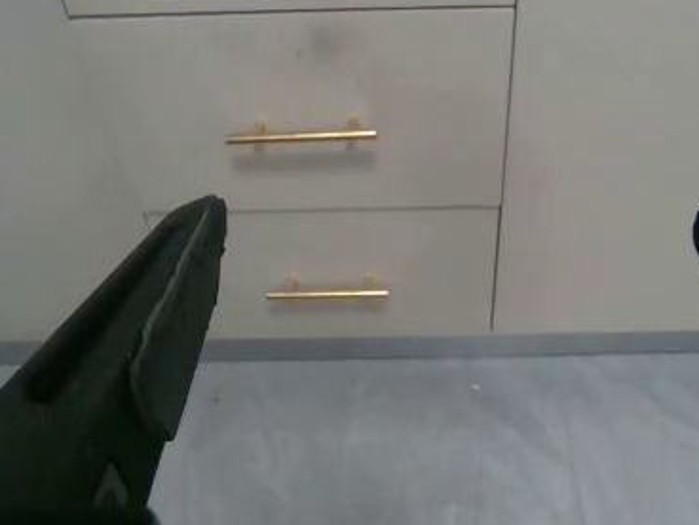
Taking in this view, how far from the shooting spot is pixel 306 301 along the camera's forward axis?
811mm

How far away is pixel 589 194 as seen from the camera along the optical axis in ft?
2.163

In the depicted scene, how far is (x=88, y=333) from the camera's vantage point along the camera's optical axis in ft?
0.349

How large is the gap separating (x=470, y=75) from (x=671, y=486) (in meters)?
0.563

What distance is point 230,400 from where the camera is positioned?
0.920m

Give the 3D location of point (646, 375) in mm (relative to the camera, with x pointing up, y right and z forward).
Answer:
(-163, 428, 863)

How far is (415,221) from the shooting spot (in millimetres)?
706

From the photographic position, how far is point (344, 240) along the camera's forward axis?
0.736 metres

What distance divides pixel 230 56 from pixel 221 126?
8.0 centimetres

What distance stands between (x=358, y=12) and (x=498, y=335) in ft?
1.694

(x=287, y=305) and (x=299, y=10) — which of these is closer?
(x=299, y=10)

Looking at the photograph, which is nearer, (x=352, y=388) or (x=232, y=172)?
(x=232, y=172)

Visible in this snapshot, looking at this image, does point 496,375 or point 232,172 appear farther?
point 496,375

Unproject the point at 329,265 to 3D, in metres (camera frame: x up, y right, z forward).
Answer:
(-0.002, -0.022, 0.766)

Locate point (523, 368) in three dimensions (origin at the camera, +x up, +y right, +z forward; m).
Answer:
(-0.153, 0.254, 0.895)

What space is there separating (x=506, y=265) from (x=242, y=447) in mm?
427

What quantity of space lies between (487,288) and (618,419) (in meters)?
0.268

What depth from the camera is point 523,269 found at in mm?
745

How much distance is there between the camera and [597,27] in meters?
0.531

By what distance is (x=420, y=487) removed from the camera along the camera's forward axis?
2.595 feet

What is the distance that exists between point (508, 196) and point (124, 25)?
414mm
